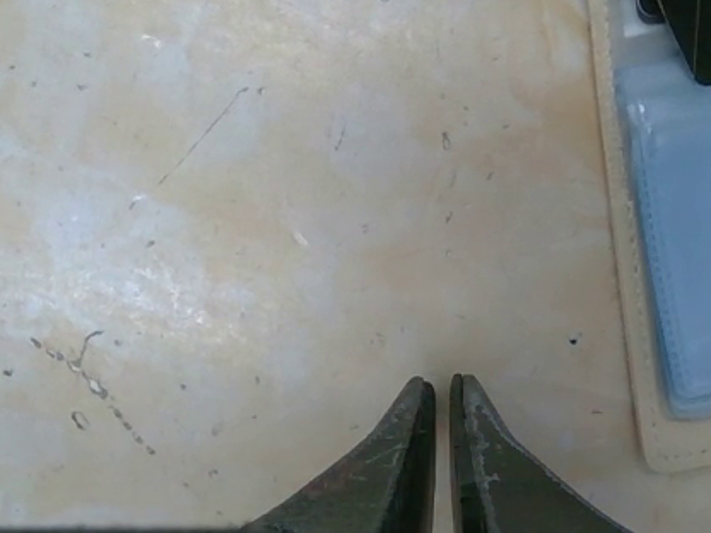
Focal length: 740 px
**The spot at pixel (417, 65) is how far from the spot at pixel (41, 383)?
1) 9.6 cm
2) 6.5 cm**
1)

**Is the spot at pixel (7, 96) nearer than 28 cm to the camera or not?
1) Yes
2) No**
1)

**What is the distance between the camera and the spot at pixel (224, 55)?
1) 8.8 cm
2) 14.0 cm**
2)

